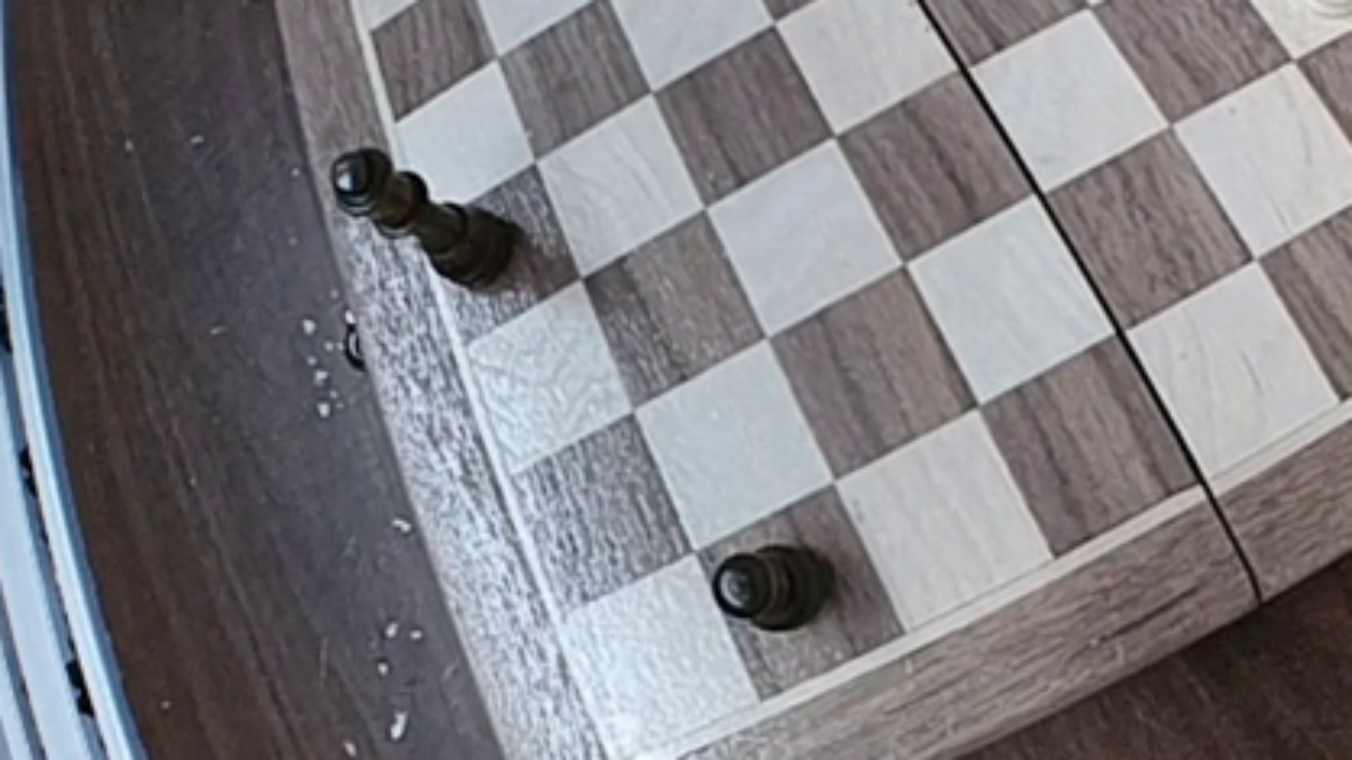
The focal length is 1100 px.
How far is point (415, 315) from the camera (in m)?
0.23
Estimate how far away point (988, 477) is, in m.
0.19
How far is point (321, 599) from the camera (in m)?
0.24
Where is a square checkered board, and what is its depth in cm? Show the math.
Pixel: (800, 315)
Endpoints: (451, 331), (959, 68)
Span in the image = √((959 − 451)² + (331 − 68)²) = 572 px
True span ≈ 11.9 cm
Distance from the camera = focal length × true span ÷ span in the image = 1100 × 11.9 ÷ 572 = 22.9 cm
